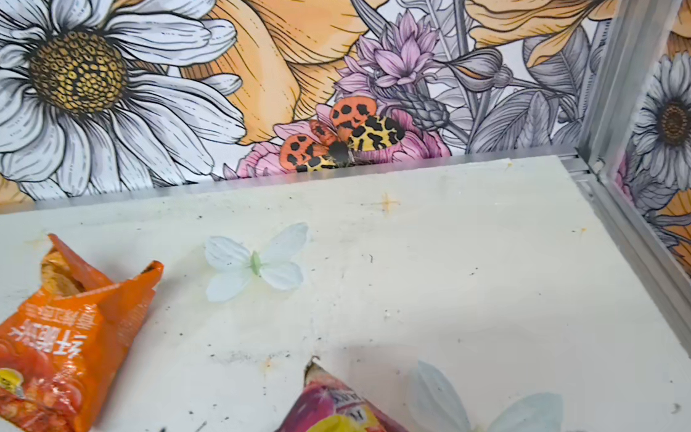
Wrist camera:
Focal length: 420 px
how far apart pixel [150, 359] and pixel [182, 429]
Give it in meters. 0.068 m.
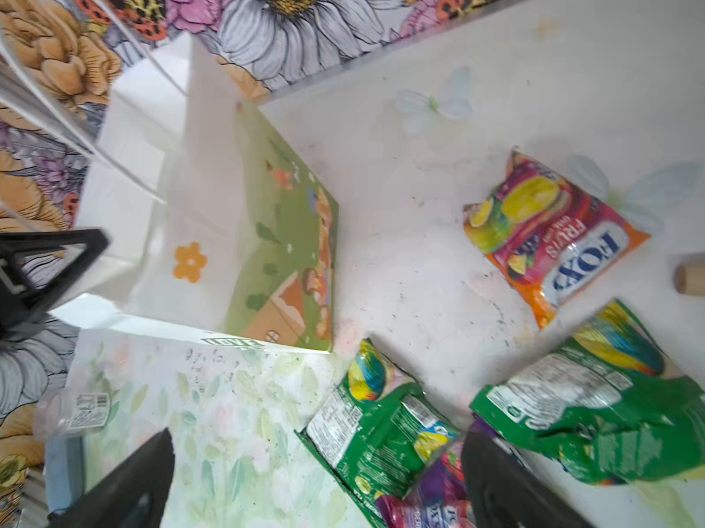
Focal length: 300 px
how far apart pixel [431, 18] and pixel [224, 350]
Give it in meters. 0.587 m.
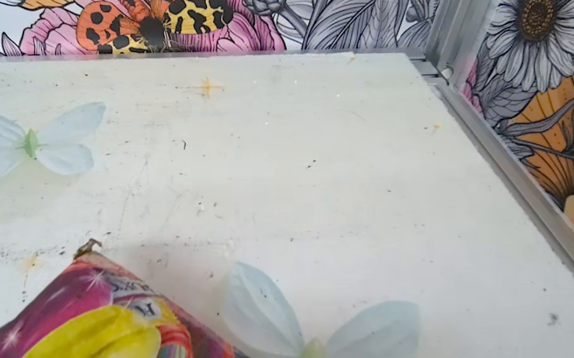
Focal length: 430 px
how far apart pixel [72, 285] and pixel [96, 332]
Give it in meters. 0.018 m.
